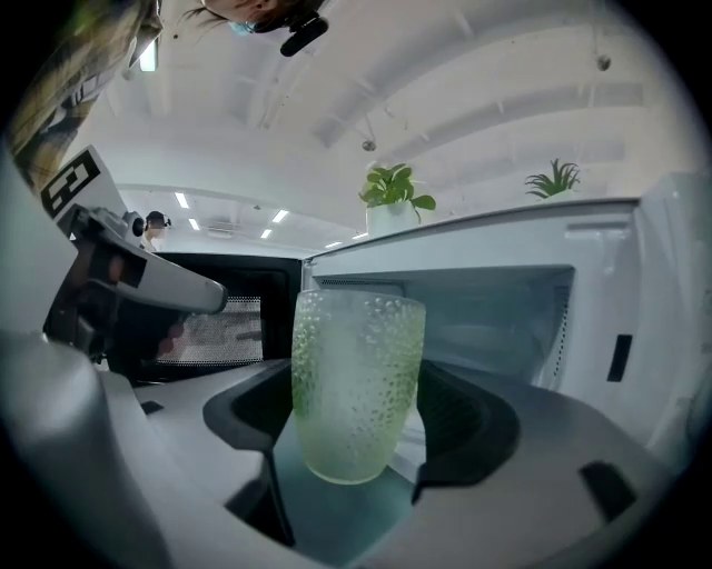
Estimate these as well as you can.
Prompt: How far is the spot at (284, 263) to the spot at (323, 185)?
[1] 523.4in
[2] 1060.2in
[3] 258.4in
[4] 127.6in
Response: [4] 127.6in

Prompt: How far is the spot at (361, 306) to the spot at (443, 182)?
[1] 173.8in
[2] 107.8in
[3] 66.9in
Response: [1] 173.8in

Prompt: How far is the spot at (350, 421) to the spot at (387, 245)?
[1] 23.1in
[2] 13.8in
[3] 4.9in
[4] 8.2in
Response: [3] 4.9in

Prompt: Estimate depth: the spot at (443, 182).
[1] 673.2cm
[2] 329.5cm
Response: [2] 329.5cm

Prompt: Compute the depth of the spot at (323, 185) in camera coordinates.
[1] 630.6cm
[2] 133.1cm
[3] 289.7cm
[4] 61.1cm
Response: [3] 289.7cm

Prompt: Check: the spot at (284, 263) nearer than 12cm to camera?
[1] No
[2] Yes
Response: [1] No

